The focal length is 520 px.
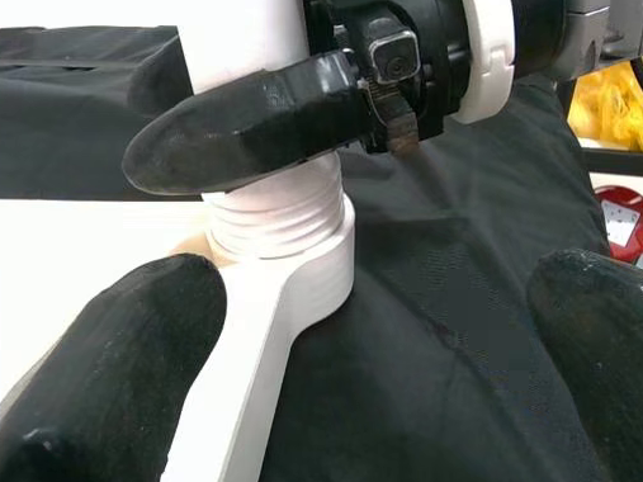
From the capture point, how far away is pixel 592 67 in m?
0.149

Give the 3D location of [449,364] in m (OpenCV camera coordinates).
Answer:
(0.050, 0.048, 0.201)

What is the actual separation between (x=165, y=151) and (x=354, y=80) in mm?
53

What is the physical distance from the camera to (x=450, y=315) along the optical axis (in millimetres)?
221

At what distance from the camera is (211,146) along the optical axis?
131 mm

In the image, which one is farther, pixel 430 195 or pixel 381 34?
pixel 430 195

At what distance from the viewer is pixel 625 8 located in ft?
0.460

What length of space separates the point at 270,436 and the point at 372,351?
53 millimetres

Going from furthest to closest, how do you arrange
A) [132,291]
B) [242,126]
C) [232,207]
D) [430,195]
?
[430,195] → [232,207] → [242,126] → [132,291]

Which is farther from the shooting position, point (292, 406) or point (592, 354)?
point (292, 406)

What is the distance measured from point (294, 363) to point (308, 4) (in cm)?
13.1

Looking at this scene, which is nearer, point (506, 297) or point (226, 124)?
point (226, 124)

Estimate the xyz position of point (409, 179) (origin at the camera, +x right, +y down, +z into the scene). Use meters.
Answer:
(0.050, -0.035, 0.295)

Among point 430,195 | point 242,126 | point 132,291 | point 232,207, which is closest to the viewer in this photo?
point 132,291

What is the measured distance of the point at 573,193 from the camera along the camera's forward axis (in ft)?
0.904

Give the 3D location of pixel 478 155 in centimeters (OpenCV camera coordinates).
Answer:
(9.3, -5.1, 30.5)

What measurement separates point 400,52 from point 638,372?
94 millimetres

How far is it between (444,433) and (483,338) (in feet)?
0.155

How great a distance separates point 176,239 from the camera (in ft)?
0.805

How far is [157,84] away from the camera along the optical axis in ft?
0.567

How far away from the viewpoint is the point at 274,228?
0.633 feet

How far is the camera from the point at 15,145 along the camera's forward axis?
0.343 metres

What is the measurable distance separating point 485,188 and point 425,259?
63 mm
